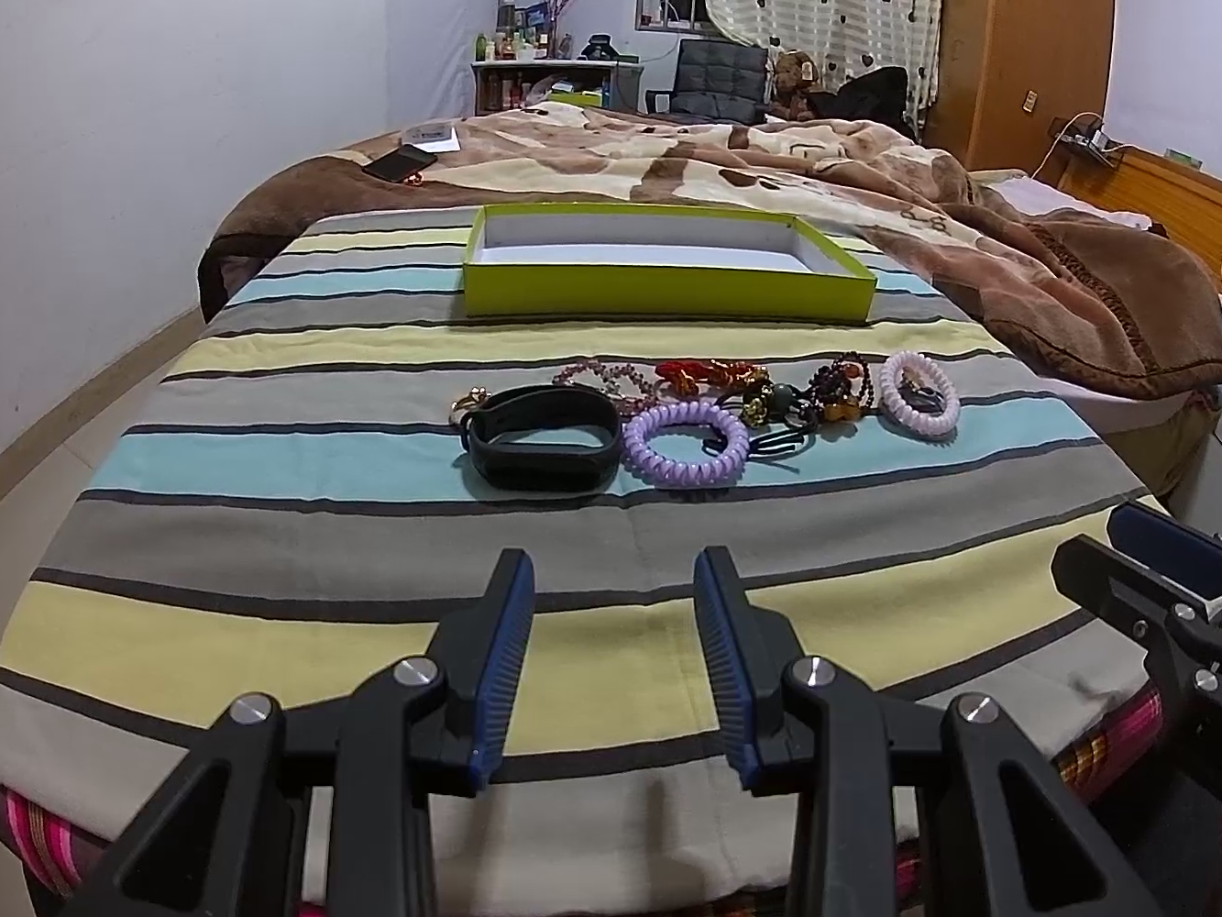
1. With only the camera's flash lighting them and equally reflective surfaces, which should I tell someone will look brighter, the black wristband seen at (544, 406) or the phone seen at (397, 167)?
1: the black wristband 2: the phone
1
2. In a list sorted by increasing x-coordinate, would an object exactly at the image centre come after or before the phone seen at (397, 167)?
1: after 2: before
1
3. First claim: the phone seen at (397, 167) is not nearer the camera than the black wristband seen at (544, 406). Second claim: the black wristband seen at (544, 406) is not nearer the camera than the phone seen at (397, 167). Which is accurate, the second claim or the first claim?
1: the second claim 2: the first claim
2
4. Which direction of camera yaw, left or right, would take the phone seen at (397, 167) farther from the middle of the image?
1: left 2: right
2
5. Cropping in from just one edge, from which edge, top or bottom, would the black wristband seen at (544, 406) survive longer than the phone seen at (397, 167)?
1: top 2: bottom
1
